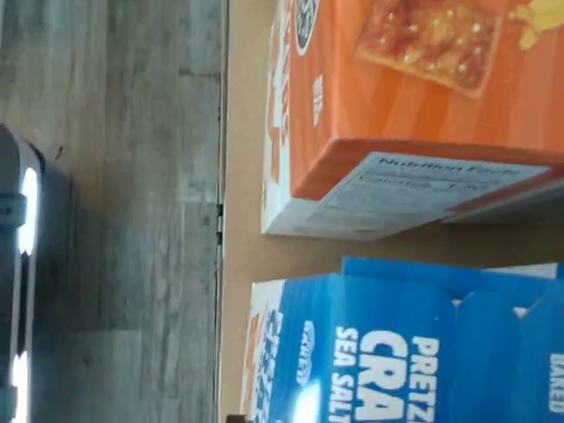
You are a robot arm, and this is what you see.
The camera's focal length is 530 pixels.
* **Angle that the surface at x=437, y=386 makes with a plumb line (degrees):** 84
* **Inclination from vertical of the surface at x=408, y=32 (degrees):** 89
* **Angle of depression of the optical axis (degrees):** 80
